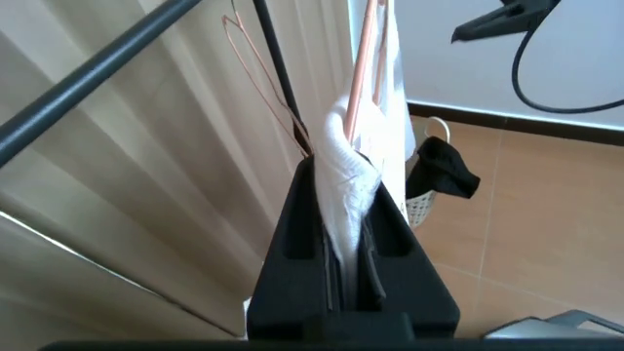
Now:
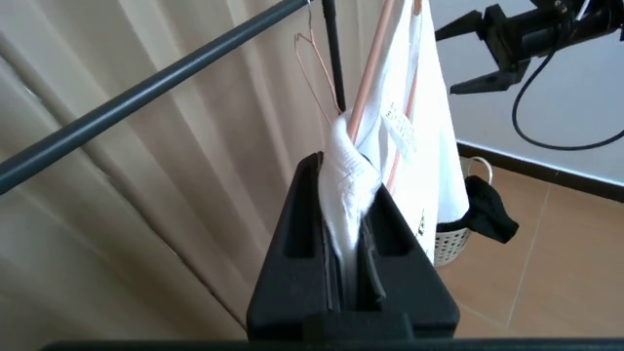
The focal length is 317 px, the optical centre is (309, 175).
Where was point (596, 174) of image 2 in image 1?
[540, 116]
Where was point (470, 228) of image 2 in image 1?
[435, 190]
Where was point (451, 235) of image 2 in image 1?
[419, 199]
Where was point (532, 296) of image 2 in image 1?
[498, 242]
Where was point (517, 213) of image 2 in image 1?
[474, 165]
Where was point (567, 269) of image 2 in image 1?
[525, 210]
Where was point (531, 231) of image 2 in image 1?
[490, 180]
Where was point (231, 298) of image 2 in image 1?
[208, 307]
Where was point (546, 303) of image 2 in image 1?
[510, 246]
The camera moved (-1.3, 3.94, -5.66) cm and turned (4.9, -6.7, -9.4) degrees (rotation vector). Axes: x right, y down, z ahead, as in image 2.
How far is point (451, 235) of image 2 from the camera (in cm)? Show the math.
Match in image 1: (419, 199)
Lens distortion: small
Without the rotation = (419, 199) rotated by (-4.9, 6.7, 9.4) degrees = (456, 250)
Disparity in y = 250 - 235 = 15 px
Pixels from centre = 250 - 175 = 75 px
Depth = (focal length * move down - pixels from centre * move ahead) / disparity = (317 * 3.94 - 75 * (-5.66)) / 15 = (1248.98 - (-424.5)) / 15 = 1673.48 / 15 = 111.6 cm
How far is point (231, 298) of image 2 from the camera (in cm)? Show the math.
Match in image 1: (208, 307)
Lens distortion: small
Without the rotation = (208, 307) rotated by (-4.9, 6.7, 9.4) degrees = (222, 319)
Disparity in y = 319 - 298 = 21 px
Pixels from centre = 319 - 175 = 144 px
Depth = (focal length * move down - pixels from centre * move ahead) / disparity = (317 * 3.94 - 144 * (-5.66)) / 21 = (1248.98 - (-815.04)) / 21 = 2064.02 / 21 = 98.3 cm
